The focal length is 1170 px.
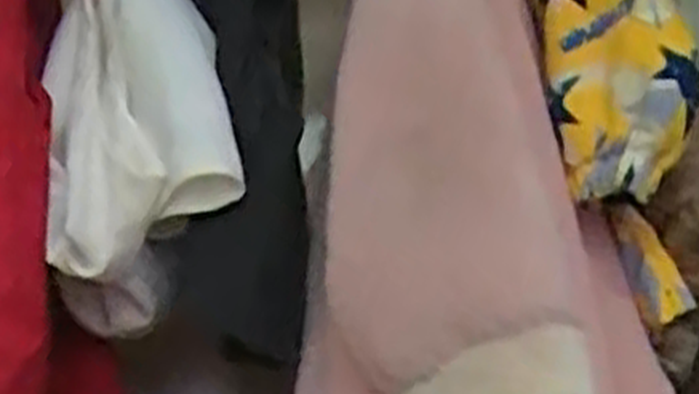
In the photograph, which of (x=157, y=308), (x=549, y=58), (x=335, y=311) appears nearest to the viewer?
(x=335, y=311)

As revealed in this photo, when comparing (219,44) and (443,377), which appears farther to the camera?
(219,44)

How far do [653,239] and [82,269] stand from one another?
1.293 ft

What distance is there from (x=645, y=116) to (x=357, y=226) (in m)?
0.181

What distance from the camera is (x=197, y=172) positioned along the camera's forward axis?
82.8cm

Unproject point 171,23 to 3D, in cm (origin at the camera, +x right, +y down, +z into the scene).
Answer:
(-13.5, -13.2, 88.5)

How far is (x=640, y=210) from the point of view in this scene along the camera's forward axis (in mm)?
744

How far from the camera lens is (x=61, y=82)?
864 mm

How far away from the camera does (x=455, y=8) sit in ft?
2.502

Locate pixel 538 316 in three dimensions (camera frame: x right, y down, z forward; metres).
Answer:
(0.097, 0.061, 0.601)

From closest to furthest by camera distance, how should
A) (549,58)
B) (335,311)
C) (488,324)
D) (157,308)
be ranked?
(488,324)
(335,311)
(549,58)
(157,308)

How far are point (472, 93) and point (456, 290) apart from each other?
0.129m

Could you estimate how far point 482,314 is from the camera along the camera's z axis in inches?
24.49

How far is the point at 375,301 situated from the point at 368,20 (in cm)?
21.0

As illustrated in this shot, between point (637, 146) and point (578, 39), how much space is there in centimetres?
12.2

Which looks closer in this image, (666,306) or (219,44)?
(666,306)

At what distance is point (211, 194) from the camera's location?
81.7 centimetres

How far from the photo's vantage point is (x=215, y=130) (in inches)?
33.05

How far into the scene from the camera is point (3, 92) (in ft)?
2.800

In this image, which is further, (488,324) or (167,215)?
(167,215)

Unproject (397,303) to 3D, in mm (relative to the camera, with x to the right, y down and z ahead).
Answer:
(27, 60, 662)

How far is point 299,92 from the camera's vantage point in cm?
88.3

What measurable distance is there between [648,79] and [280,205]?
327mm
